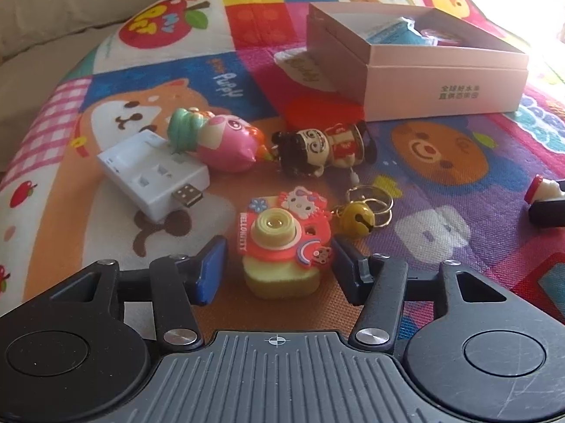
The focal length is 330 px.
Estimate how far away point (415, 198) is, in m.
0.195
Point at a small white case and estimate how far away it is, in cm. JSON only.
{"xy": [162, 179], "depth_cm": 19.2}
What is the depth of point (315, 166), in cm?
19.9
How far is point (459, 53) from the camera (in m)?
0.237
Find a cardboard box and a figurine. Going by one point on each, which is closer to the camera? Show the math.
Cardboard box: pixel (396, 81), depth ≈ 24.6 cm
Figurine: pixel (304, 152), depth ≈ 19.6 cm
Comparison: 19.6 < 24.6
Answer: figurine
